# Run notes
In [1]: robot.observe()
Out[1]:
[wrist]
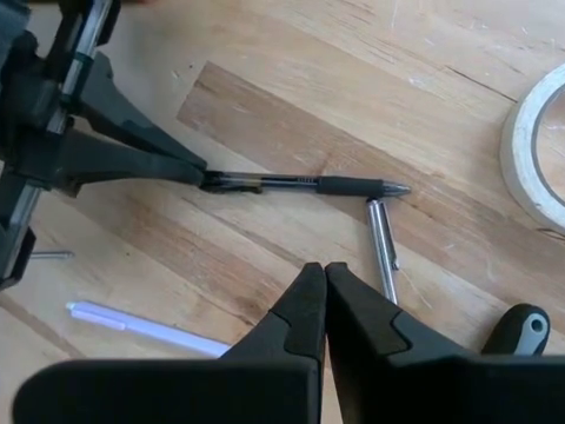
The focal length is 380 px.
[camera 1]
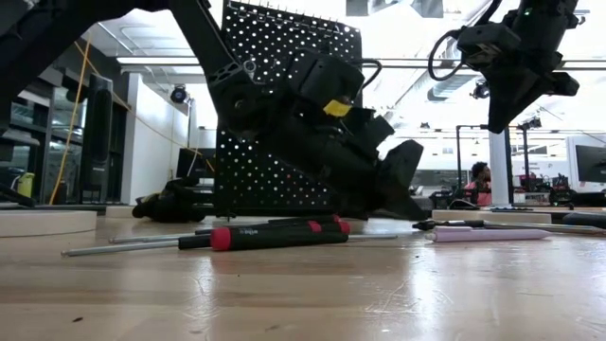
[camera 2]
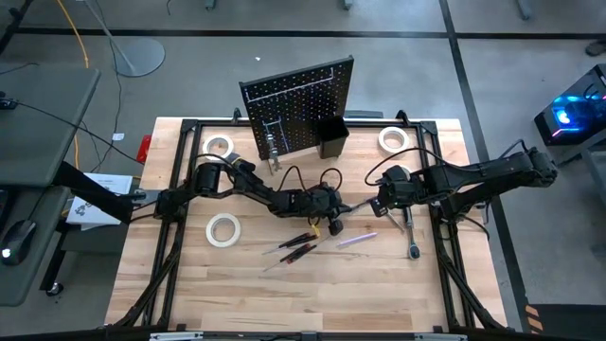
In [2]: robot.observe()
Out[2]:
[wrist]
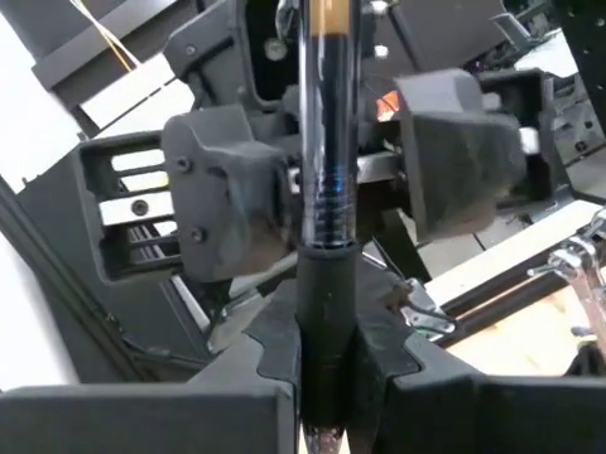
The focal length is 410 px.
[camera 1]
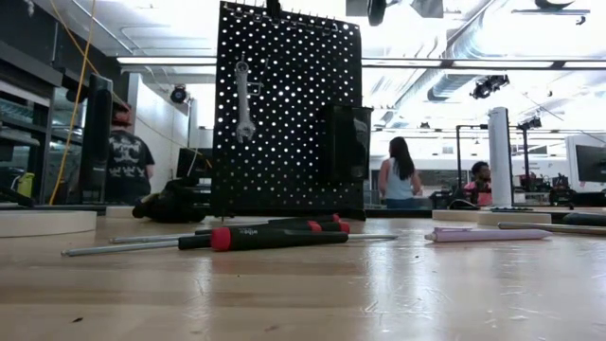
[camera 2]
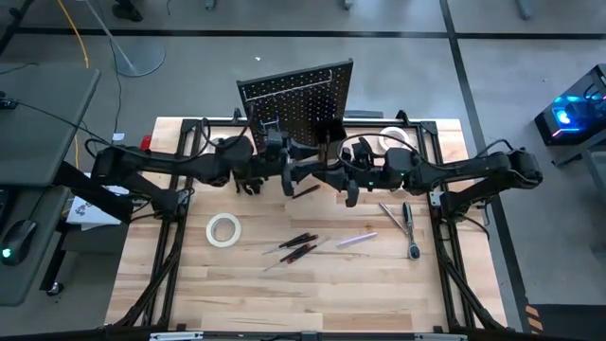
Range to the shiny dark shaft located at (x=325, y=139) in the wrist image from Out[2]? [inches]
2.9 inches
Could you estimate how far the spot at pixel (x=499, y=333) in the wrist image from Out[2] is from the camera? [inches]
22.9 inches
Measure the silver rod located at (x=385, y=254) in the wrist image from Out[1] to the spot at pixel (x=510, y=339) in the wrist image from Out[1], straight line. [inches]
3.1 inches
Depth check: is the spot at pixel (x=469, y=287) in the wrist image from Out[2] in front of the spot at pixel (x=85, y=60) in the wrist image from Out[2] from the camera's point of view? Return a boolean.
True
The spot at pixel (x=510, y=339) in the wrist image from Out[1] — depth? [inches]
7.8 inches
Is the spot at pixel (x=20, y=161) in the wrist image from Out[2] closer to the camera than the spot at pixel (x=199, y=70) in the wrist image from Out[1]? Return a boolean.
False
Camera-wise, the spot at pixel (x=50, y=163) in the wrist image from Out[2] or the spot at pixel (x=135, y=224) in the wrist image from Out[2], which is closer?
The spot at pixel (x=135, y=224) in the wrist image from Out[2]
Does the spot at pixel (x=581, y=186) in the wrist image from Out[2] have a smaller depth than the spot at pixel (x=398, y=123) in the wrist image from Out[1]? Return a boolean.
False
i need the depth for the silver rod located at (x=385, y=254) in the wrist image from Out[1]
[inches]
8.8 inches
